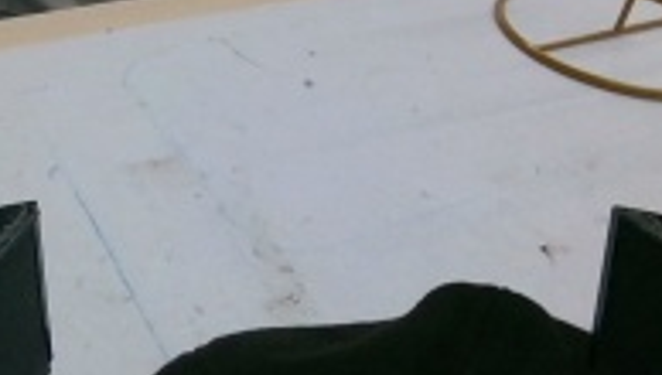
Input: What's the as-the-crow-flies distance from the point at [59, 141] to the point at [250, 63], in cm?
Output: Approx. 12.4 centimeters.
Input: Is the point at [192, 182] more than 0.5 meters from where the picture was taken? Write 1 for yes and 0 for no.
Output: 0
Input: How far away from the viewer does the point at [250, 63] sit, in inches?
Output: Approx. 16.4 inches.
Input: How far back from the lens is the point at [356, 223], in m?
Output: Approx. 0.325 meters.
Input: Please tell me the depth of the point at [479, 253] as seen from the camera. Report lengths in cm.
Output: Approx. 32.1 centimeters.
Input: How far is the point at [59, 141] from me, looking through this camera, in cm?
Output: Approx. 33.9 centimeters.
